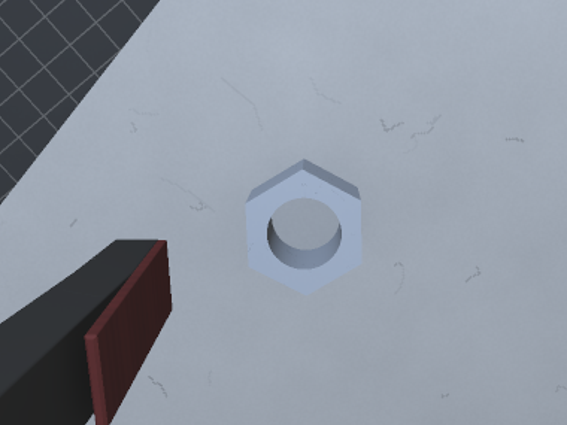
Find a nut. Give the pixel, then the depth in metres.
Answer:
[302, 261], 0.142 metres

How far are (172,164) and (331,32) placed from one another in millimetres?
49

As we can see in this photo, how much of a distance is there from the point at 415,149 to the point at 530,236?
1.46 inches

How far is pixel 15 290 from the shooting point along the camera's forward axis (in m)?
0.158

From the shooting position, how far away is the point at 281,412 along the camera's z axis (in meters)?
0.163

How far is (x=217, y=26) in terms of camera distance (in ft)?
0.451

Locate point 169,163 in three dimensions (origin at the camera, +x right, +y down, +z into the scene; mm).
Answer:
(-27, -12, 147)

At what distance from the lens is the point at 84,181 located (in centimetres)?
14.9

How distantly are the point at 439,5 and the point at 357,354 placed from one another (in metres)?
0.090

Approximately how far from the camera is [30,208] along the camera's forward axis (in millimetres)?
152

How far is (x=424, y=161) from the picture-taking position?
0.468 feet

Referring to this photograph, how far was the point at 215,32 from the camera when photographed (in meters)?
0.138

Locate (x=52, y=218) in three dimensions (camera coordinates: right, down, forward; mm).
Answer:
(-55, 1, 152)

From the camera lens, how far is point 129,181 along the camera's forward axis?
149 mm
